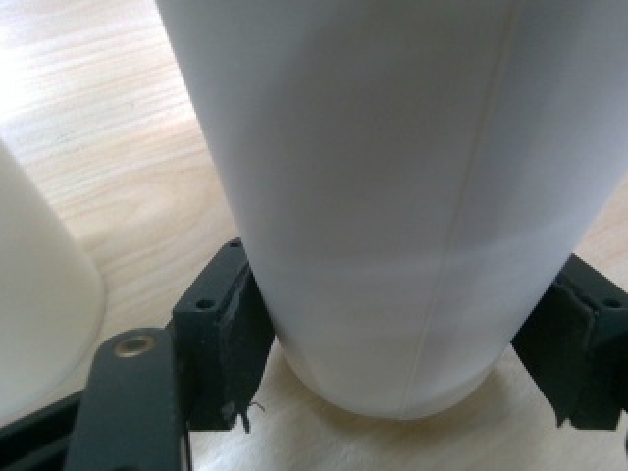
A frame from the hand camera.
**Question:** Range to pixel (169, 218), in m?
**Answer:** That's 0.156 m.

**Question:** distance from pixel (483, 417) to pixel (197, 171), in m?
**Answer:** ~0.131 m

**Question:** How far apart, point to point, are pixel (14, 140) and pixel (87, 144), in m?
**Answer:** ~0.033 m

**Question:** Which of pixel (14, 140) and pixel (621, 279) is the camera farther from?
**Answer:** Pixel (14, 140).

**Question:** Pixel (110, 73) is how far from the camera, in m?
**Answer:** Estimated at 0.214 m.

